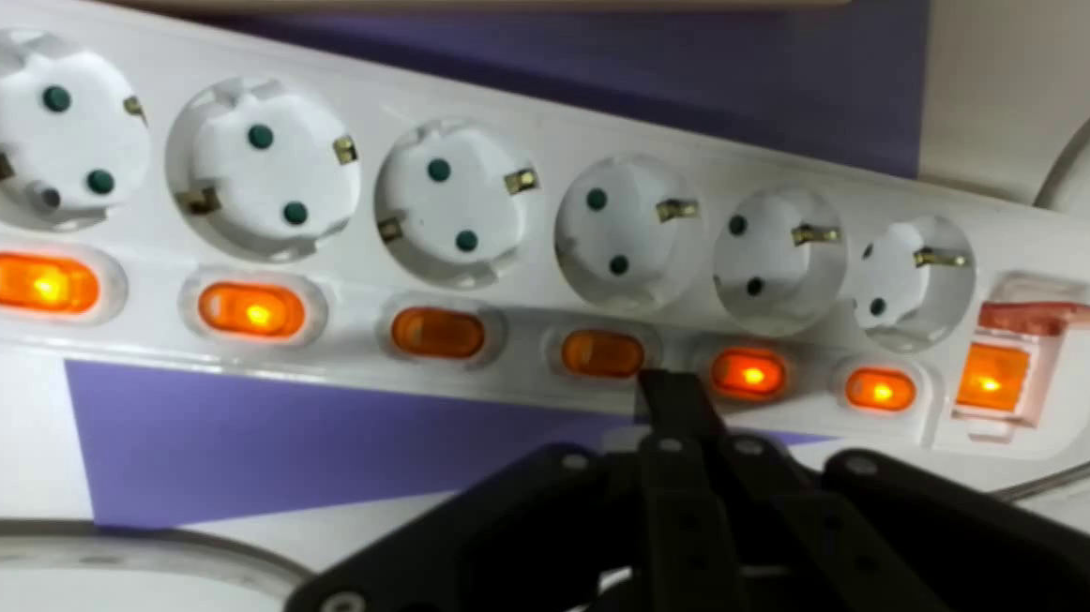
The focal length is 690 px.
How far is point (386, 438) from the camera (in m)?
0.204
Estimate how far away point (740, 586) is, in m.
0.083
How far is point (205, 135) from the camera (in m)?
0.155
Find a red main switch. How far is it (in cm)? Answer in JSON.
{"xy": [991, 378], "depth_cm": 20.7}
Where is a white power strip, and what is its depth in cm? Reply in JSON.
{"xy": [545, 272], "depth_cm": 16.7}
